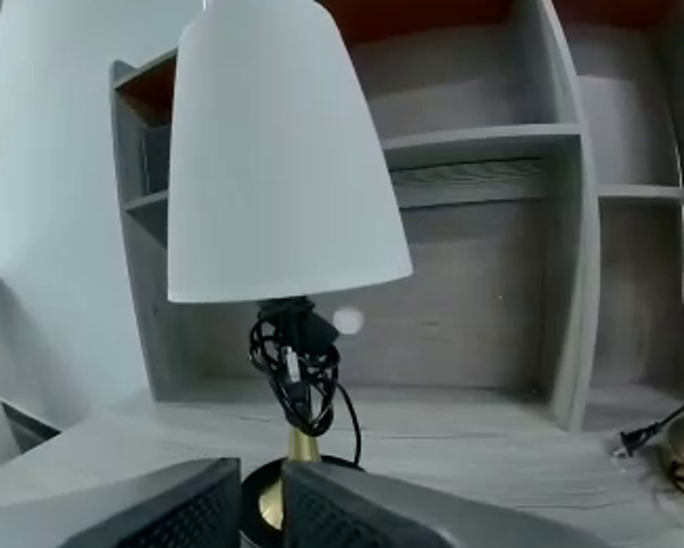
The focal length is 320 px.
**Question:** Which is further into the scene, the spot at (26, 261) or the lamp at pixel (284, 152)?
**Answer:** spot at (26, 261)

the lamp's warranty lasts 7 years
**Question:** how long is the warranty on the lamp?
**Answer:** the lamp's warranty lasts 7 years.

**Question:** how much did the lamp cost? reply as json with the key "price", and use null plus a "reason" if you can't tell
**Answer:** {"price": null, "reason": "can't tell the price from the photo"}

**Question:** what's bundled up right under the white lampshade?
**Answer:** a black cord

**Question:** How far does the spot at (164, 26) lie from the point of view of this shot? (in inches) Round it.
**Answer:** 21

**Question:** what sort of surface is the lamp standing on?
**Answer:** it's standing on a pale, wood-grain desktop.

